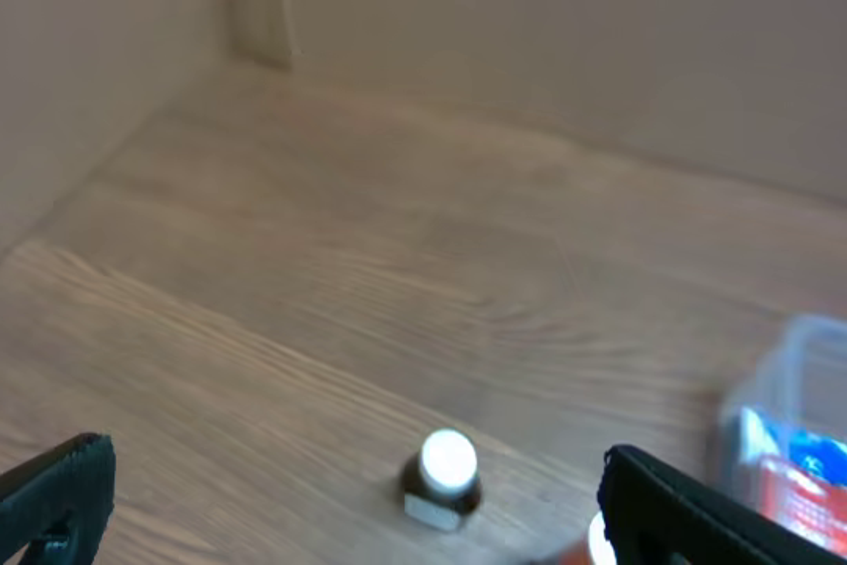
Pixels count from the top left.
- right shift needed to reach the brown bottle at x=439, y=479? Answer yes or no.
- yes
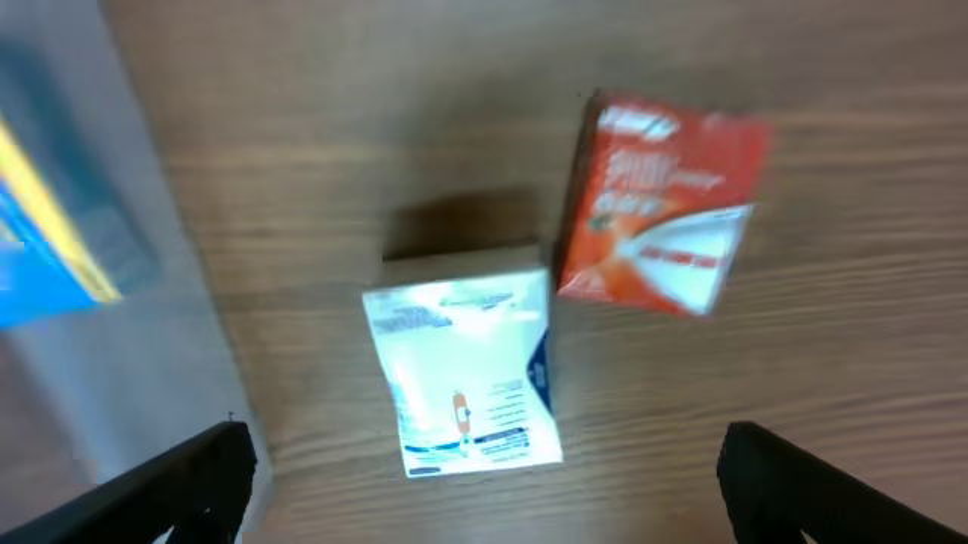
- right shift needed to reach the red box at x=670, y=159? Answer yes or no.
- yes
